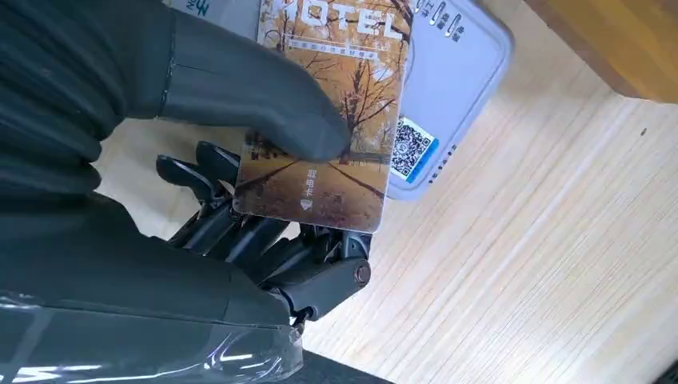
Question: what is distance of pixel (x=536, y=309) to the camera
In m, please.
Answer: 0.216

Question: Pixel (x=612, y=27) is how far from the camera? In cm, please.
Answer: 14.2

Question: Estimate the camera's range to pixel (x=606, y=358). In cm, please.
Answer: 25.0

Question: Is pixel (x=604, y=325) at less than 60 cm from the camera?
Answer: yep

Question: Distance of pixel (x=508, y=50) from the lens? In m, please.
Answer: 0.138

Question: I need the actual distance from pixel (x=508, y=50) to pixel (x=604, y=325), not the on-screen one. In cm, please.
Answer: 21.1

